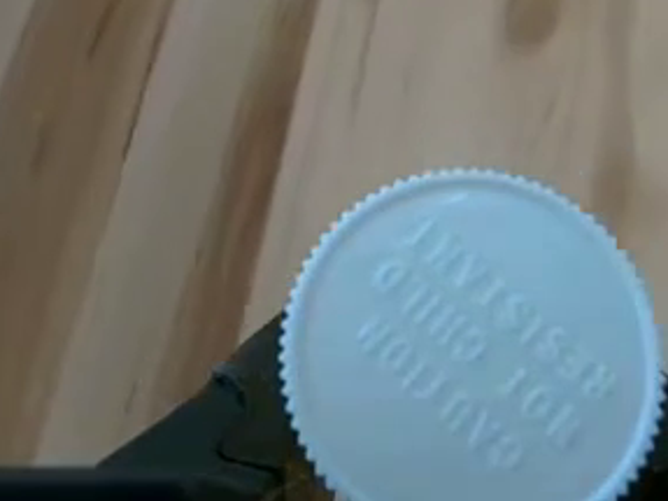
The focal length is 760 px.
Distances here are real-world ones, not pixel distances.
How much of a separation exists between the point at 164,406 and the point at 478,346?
154 millimetres

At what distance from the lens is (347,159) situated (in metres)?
0.216

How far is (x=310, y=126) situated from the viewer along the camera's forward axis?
21.9 cm

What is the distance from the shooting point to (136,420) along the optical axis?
200mm

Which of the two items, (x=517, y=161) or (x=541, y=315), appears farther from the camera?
(x=517, y=161)

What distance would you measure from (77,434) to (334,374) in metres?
0.157

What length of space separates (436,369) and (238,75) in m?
0.178

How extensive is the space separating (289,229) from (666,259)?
0.343 ft

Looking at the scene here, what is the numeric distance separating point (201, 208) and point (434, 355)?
0.160 m

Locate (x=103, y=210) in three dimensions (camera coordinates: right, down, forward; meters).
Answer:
(-0.065, -0.012, 0.215)

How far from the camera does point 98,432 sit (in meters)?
0.200

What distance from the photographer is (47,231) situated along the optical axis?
0.213 metres

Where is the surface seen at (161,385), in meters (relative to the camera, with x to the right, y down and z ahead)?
(-0.045, 0.035, 0.202)

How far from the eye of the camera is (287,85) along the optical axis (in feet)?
0.729

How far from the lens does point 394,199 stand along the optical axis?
0.209 ft

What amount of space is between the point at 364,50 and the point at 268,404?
0.563ft

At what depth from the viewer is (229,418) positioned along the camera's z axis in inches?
2.66

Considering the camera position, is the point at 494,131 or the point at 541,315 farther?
the point at 494,131

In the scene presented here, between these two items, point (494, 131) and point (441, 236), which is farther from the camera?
point (494, 131)

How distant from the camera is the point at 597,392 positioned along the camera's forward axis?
0.196 ft

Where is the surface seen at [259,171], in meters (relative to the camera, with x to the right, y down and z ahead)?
(-0.021, -0.023, 0.216)
